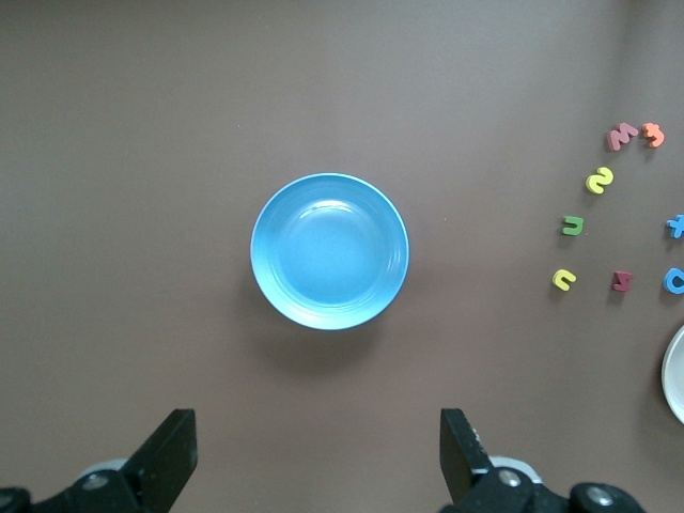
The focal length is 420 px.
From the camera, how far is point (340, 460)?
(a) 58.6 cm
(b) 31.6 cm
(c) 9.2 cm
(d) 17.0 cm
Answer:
a
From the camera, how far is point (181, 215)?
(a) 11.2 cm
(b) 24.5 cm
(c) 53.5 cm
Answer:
c
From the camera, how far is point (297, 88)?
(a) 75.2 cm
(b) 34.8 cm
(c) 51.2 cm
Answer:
c
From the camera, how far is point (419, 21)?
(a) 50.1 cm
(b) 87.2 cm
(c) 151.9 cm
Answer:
a
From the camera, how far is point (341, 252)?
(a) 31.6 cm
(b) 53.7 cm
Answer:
b
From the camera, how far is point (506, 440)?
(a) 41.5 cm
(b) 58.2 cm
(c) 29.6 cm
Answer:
b
